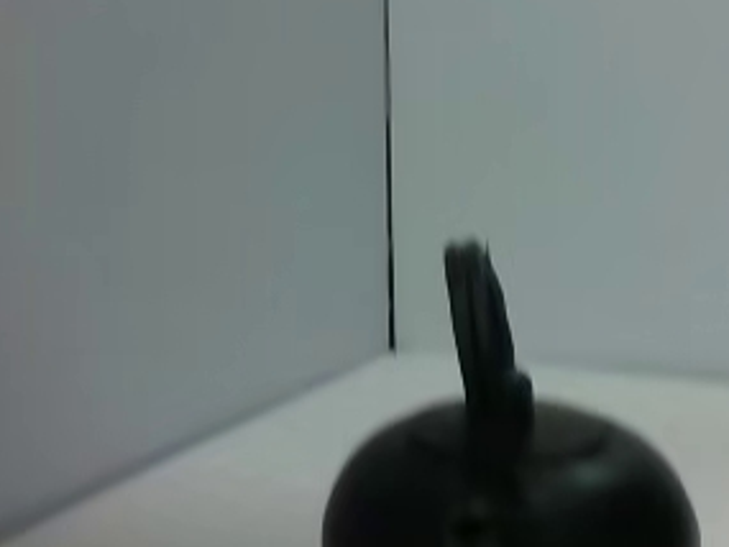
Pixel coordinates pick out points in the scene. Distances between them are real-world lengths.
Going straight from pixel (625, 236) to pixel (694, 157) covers 2.6 in.
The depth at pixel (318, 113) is 36.6 in.
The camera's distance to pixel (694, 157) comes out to 36.8 in.
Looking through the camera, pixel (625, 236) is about 38.0 in away.
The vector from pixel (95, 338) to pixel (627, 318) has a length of 14.3 in.
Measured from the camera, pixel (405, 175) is 40.0 in away.
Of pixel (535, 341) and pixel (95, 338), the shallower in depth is pixel (95, 338).
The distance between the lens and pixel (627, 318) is 38.4 in.
